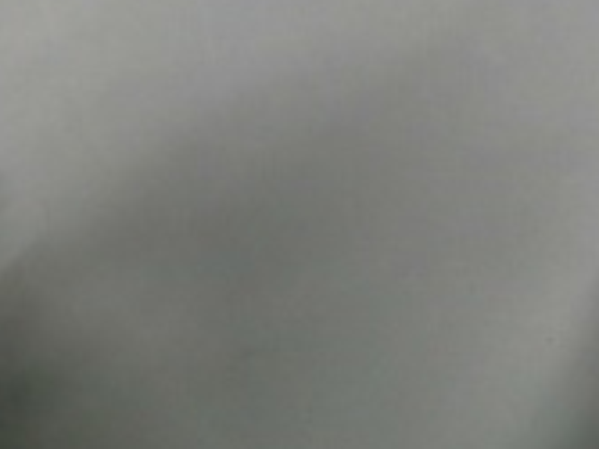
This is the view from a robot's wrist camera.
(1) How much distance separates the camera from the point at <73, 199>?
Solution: 0.110 meters.
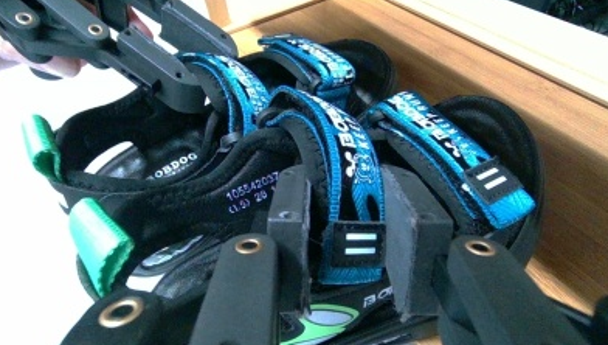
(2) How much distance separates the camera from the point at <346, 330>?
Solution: 0.103 meters.
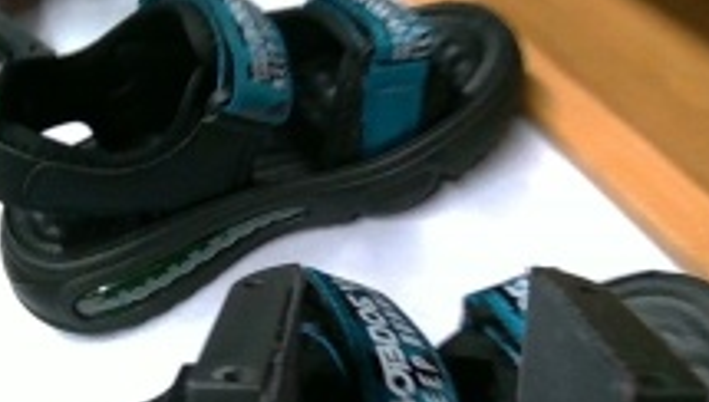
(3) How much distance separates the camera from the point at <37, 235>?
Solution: 0.230 meters.
